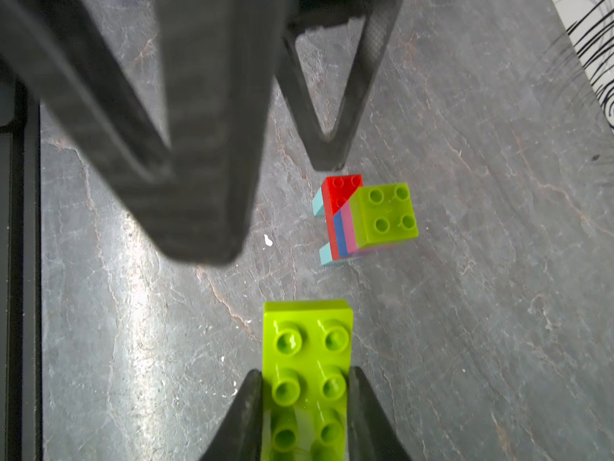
the part-built giraffe at pixel 365,215 z-depth	14.9 cm
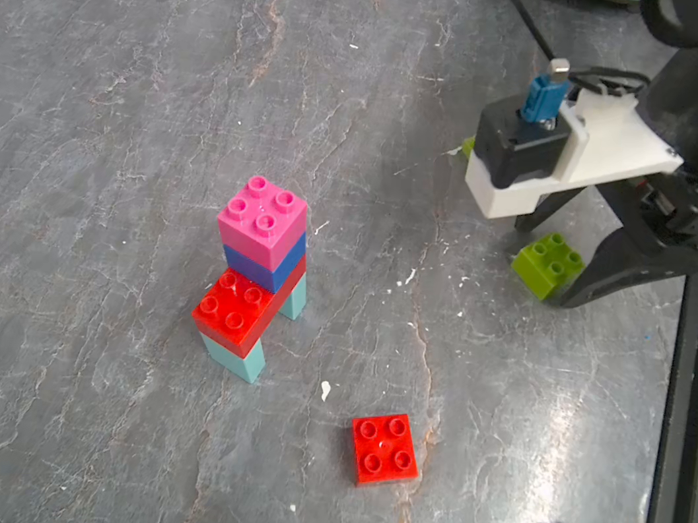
the partly built giraffe at pixel 260,278 z-depth	22.9 cm
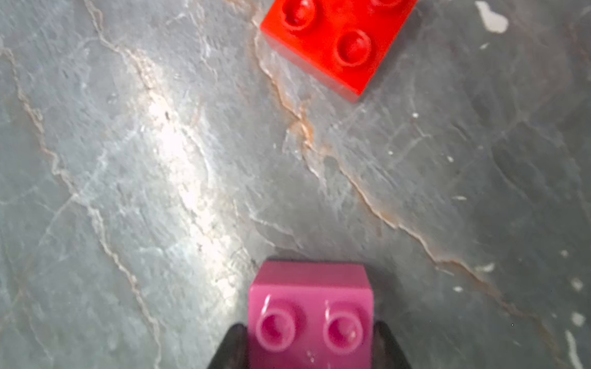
pixel 43,220 z-depth	11.8 cm
